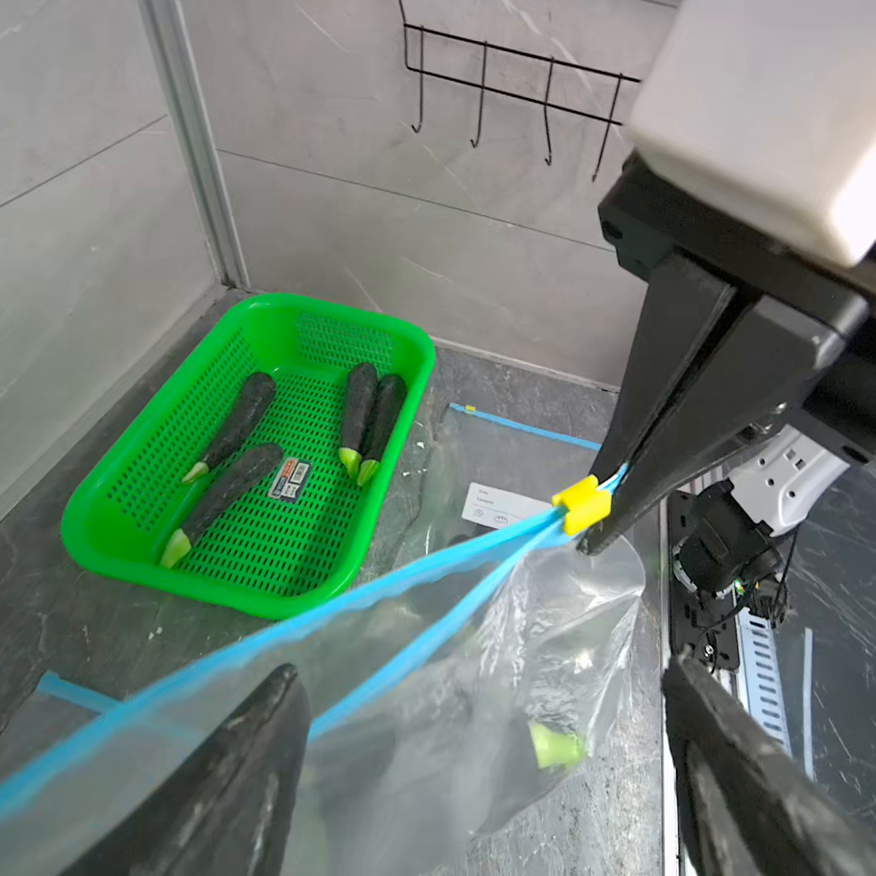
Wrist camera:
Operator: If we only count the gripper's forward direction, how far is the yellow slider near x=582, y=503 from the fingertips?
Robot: 45 millimetres
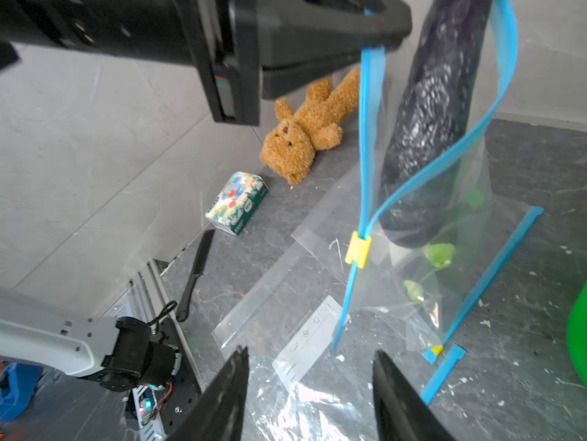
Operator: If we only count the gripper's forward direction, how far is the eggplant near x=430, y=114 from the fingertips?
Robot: 62 millimetres
